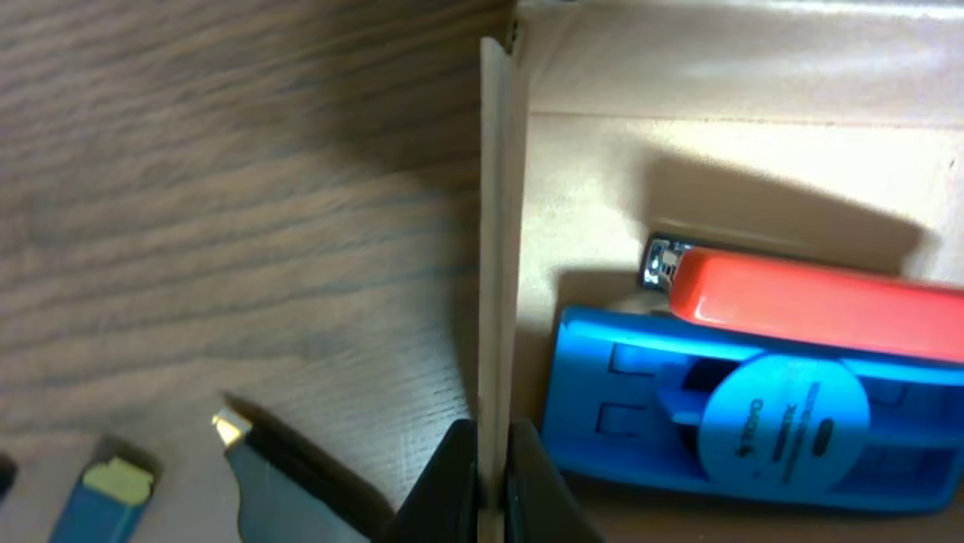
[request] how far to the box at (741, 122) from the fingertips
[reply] Approximately 12.5 cm.
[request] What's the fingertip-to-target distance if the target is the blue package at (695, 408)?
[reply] Approximately 7.7 cm.
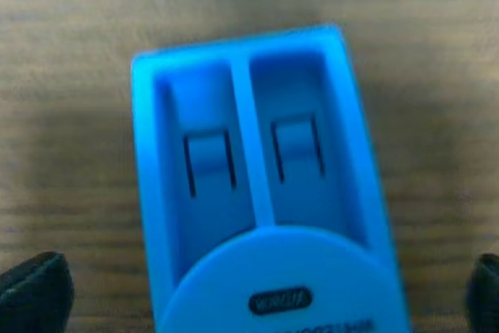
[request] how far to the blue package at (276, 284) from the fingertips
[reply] Approximately 1.1 cm.
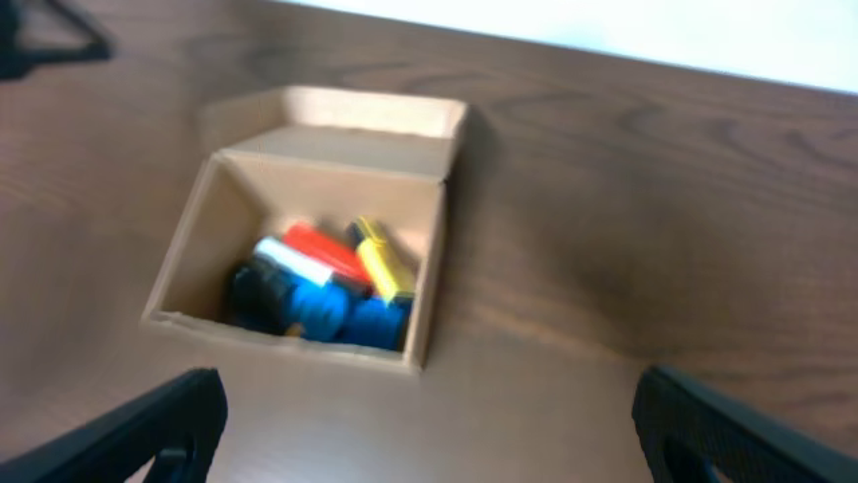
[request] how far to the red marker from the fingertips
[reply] Approximately 32.4 cm.
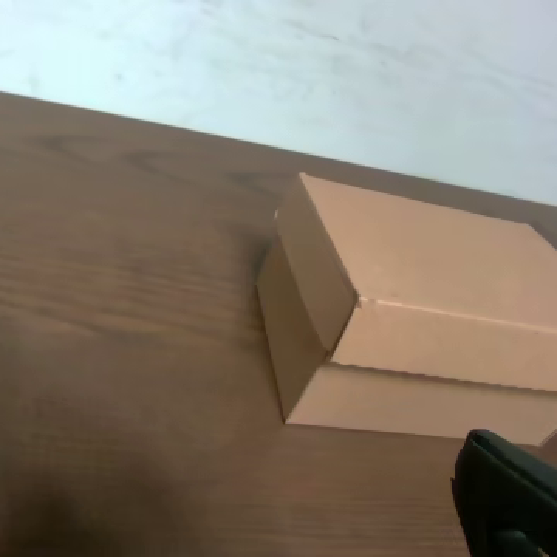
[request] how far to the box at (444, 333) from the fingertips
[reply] Approximately 19.9 cm.
